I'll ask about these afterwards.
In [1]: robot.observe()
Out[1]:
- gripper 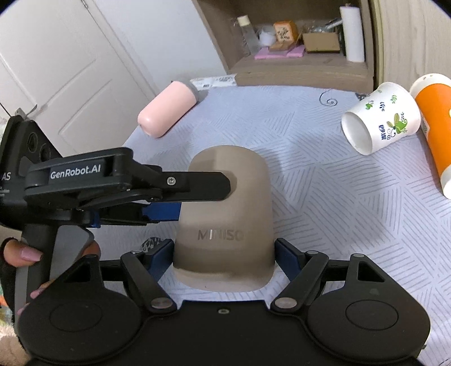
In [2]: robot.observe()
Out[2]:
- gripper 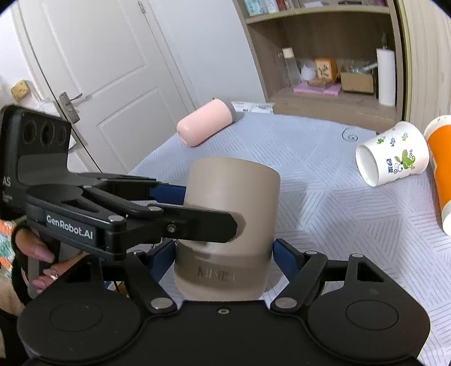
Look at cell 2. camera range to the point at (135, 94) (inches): 46
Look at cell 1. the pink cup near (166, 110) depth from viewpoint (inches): 13
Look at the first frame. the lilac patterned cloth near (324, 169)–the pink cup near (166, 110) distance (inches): 10
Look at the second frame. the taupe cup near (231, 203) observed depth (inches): 5
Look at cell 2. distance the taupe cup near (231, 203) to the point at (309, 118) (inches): 13
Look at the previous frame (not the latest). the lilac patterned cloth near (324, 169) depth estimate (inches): 8
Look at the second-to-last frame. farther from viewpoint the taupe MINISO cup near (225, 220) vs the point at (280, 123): point at (280, 123)
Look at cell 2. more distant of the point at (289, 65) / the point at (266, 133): point at (289, 65)
